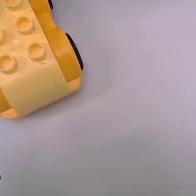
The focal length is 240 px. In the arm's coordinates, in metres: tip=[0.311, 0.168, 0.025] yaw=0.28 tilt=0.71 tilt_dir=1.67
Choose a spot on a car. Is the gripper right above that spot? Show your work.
Car: pixel (15, 37)
Spot straight below the gripper: (97, 156)
Gap right in the picture ≈ -0.049 m
Gap up in the picture ≈ 0.063 m
Picture right, in the arm's axes = (cos(yaw), sin(yaw)) = (cos(0.28), sin(0.28)) = (0.961, 0.276)
Picture up, in the arm's axes = (-sin(yaw), cos(yaw)) = (-0.276, 0.961)
Move = gap right * picture right + gap up * picture up = -0.049 * (0.961, 0.276) + 0.063 * (-0.276, 0.961) = (-0.064, 0.047) m
Target = tip + move = (0.311, 0.168) + (-0.064, 0.047) = (0.247, 0.215) m
Distance to move = sqrt((-0.064)^2 + 0.047^2) = 0.079 m
Lined up (within 0.02 m)? 0.079 >= 0.02, so no
